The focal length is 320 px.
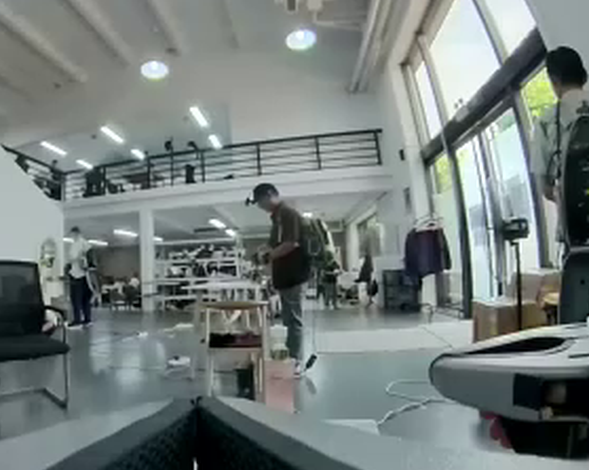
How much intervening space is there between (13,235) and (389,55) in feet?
22.573

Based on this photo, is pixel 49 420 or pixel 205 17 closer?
pixel 49 420

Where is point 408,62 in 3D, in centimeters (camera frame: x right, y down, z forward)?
(223.2, -313.3, 565.5)

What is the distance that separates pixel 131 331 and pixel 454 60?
593.2cm

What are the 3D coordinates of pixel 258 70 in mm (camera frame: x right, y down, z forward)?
(-628, -3544, 6449)

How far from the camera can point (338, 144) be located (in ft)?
21.310

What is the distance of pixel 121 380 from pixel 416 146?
557.0 centimetres

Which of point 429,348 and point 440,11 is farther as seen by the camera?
point 440,11

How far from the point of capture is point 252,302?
1.809 metres

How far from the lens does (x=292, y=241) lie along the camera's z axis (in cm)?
241.4

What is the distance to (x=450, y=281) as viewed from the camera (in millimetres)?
4925

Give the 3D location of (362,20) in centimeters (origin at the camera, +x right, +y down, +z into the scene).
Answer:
(138.9, -378.8, 526.7)

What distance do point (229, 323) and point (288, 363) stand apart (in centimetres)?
141.7

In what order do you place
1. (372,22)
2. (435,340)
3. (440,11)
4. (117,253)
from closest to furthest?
(435,340) → (440,11) → (372,22) → (117,253)

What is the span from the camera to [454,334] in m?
3.567

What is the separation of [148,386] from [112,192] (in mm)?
5492

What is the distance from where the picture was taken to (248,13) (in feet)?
17.584

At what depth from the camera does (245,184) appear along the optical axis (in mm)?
6133

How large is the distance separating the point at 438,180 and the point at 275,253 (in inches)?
156.06

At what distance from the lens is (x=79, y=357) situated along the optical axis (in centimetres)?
254.9

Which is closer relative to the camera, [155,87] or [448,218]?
[448,218]

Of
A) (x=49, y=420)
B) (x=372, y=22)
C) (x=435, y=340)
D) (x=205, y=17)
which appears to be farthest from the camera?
(x=205, y=17)

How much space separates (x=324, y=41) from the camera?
610.7 centimetres
